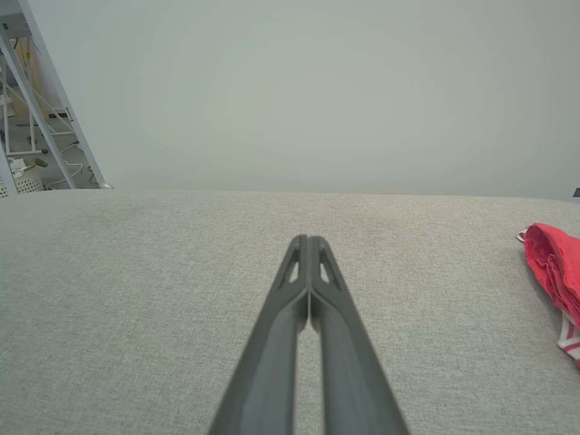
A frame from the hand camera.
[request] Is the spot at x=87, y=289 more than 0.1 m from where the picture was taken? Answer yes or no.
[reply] yes
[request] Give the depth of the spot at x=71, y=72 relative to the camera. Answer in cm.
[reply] 69.1
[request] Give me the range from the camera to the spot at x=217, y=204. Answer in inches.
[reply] 17.7
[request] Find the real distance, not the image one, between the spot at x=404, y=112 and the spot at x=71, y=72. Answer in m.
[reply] 0.758
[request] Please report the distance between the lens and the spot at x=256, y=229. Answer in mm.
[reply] 375
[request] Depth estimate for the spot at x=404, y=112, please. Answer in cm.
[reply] 55.6
